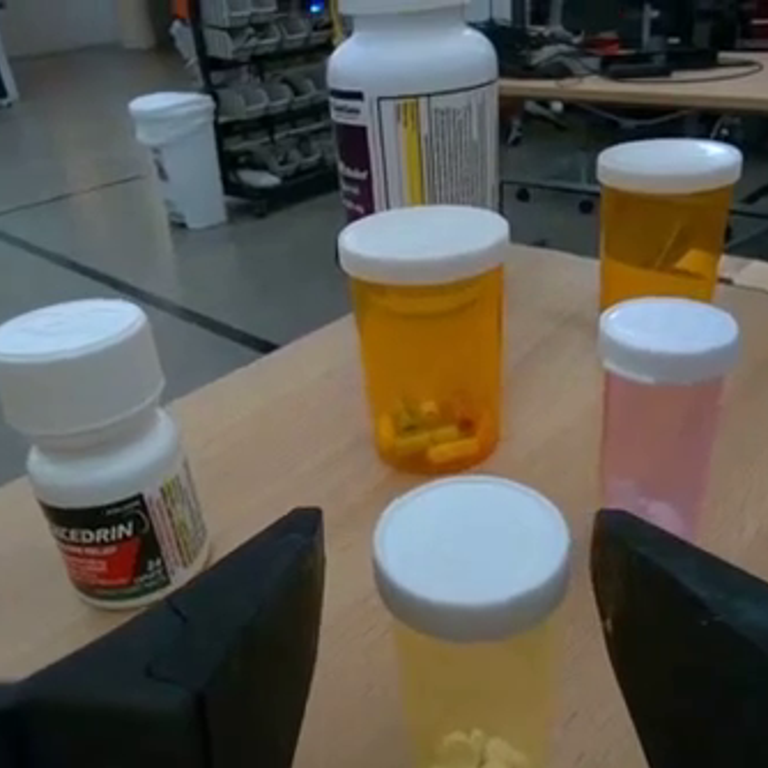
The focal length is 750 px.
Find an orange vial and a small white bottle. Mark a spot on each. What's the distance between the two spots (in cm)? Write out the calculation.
Orange vial: at (426, 334), depth ~ 19.3 cm
Small white bottle: at (100, 449), depth ~ 15.7 cm
Offset across the image ~ 7.6 cm
Depth offset = 19.3 - 15.7 = 3.6 cm
Total distance = sqrt(offset across the image**2 + depth offset**2) = sqrt(7.6**2 + 3.6**2) = 8.4 cm
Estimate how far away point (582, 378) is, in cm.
25.4
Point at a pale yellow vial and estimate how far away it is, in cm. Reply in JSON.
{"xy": [465, 713], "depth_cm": 10.8}
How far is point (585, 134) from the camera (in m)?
3.804
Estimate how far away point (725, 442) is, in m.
0.217
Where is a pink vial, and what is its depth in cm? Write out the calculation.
Pixel: (665, 426)
Edges: (602, 399), (717, 426)
Span in the image = sqrt((717 - 602)**2 + (426 - 399)**2) = 118 px
Physical span ~ 2.4 cm
Depth = focal length * physical span / span in the image = 750 * 2.4 / 118 = 15.3 cm
